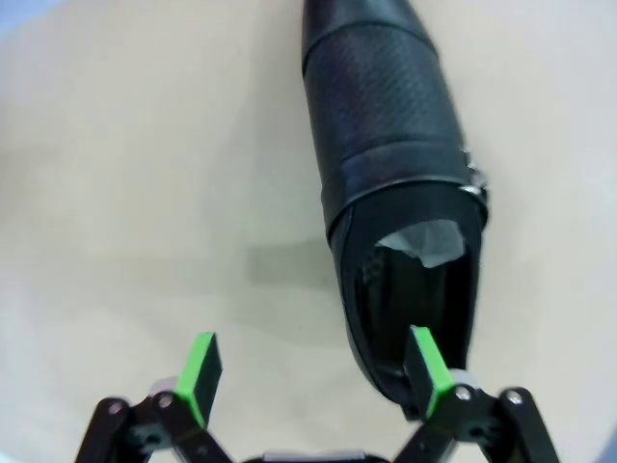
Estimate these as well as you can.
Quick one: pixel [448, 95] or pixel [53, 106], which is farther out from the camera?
pixel [53, 106]
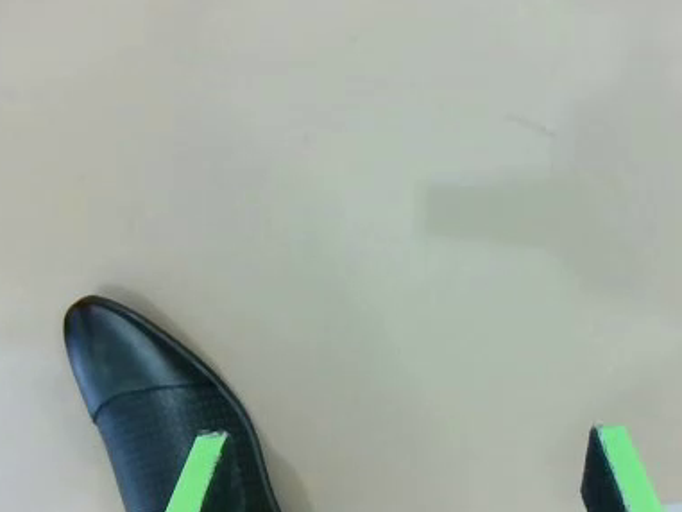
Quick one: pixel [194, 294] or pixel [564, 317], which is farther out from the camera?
pixel [194, 294]
